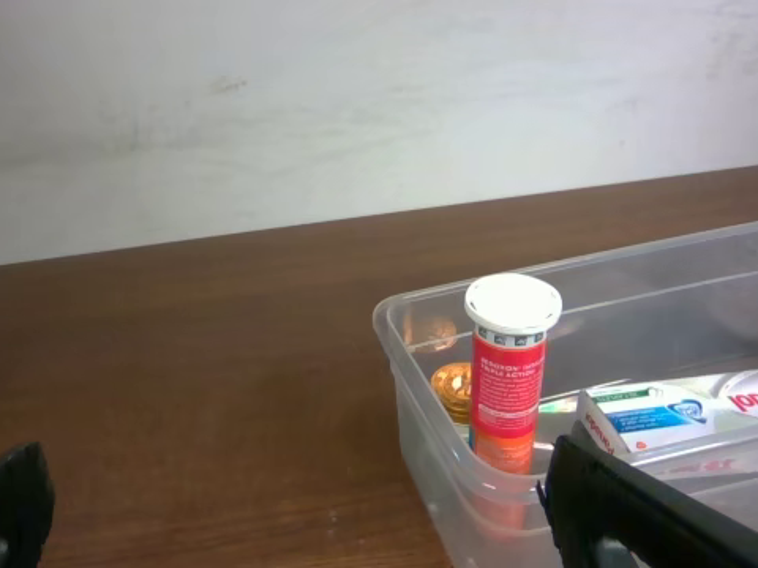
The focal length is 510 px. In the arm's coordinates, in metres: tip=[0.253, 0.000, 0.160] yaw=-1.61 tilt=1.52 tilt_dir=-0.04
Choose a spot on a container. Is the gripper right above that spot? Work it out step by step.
Container: pixel (675, 302)
Going straight down, the gripper lands: below the image
Offset right in the image ≈ 0.226 m
Offset up in the image ≈ 0.211 m
Image right, in the arm's axes = (cos(yaw), sin(yaw)) = (cos(-1.61), sin(-1.61)) = (-0.039, -0.999)
Image up, in the arm's axes = (-sin(yaw), cos(yaw)) = (0.999, -0.039)
Move = offset right * image right + offset up * image up = 0.226 * (-0.039, -0.999) + 0.211 * (0.999, -0.039) = (0.202, -0.234) m
Target = tip + move = (0.253, 0.000) + (0.202, -0.234) = (0.455, -0.234) m
Length of the move = sqrt(0.202^2 + (-0.234)^2) = 0.309 m
Lined up (within 0.02 m)? 0.309 >= 0.02, so no
